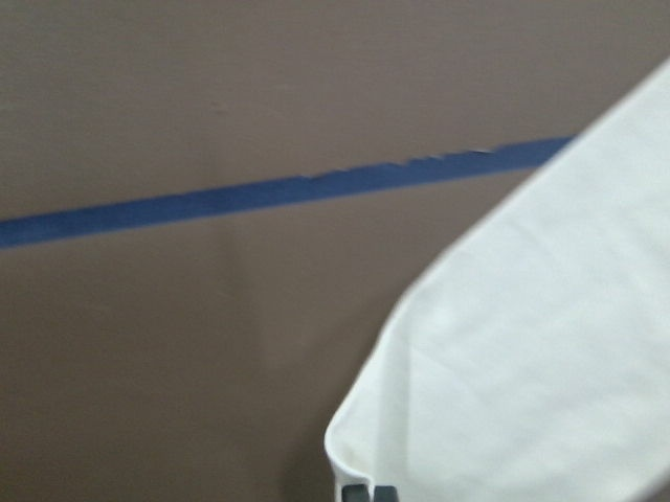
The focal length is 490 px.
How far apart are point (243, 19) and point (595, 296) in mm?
181

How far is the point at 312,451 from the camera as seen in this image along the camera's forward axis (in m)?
0.198

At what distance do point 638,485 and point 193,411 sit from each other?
0.192 m

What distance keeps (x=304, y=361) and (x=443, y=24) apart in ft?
0.478

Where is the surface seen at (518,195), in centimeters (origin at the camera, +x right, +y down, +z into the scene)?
(7.6, -2.4, 20.2)

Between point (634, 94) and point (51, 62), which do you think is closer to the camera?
point (51, 62)

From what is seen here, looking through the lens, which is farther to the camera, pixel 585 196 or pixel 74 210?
pixel 585 196

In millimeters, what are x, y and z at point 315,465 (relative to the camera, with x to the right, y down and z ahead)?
(-8, 87, 199)

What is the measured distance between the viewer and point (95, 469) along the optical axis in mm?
191

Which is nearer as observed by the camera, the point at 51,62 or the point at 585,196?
the point at 51,62

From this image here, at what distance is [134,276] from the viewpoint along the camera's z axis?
0.613 feet

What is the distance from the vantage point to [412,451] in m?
0.191

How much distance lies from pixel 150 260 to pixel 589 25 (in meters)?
0.201

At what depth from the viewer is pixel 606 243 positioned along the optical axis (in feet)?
0.676

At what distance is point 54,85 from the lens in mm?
179

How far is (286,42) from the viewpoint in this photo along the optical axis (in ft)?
0.614

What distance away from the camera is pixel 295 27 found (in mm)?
187

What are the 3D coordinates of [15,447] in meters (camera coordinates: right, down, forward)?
(-0.124, 0.075, 0.188)

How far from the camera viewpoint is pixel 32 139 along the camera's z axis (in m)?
0.180

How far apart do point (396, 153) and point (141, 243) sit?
105mm
